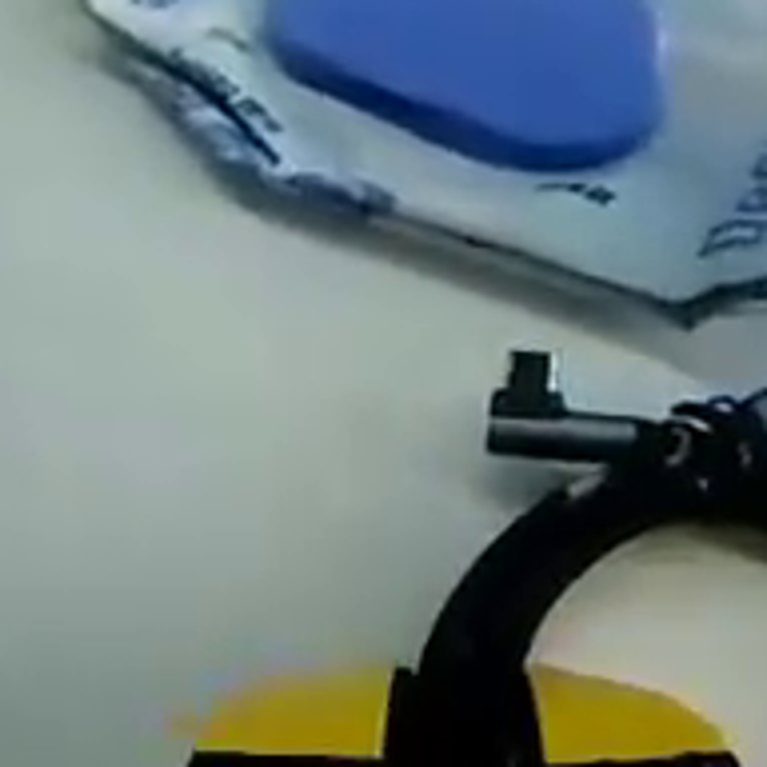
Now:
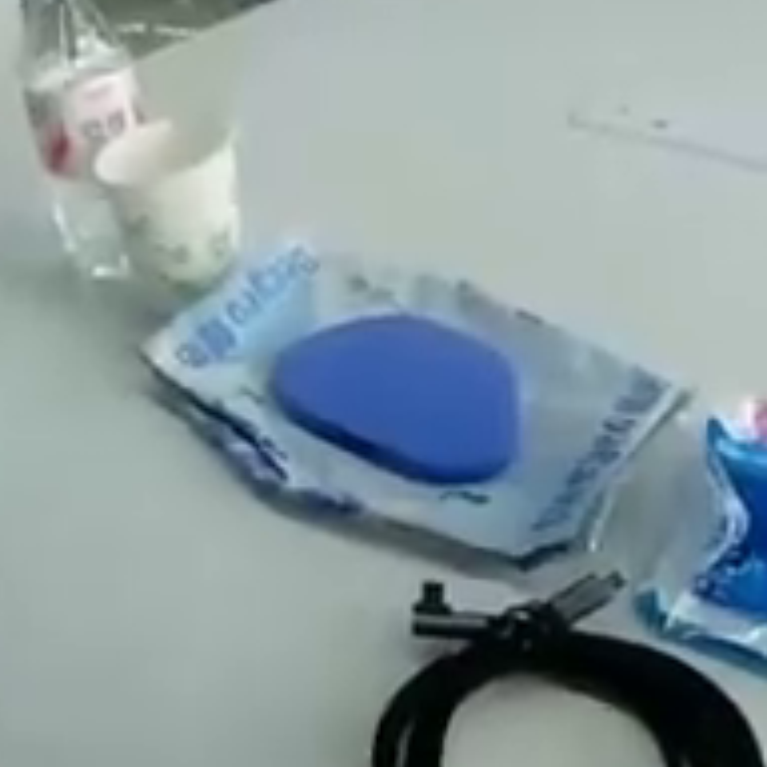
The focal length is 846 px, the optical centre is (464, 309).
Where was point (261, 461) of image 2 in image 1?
[238, 135]
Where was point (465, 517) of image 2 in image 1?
[578, 225]
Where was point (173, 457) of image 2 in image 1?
[114, 143]
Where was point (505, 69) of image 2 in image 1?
out of view
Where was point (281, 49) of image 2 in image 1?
out of view
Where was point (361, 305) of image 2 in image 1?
out of view
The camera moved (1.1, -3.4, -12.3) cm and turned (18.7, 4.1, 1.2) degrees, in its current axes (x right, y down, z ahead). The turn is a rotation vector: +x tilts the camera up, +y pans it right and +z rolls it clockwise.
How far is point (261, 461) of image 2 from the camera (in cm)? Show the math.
Same point in image 1: (238, 135)
Lens distortion: too large to triangulate
Depth: about 31.5 cm
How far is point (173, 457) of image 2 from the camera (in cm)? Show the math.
Same point in image 1: (114, 143)
Lens distortion: too large to triangulate
Depth: about 32.6 cm
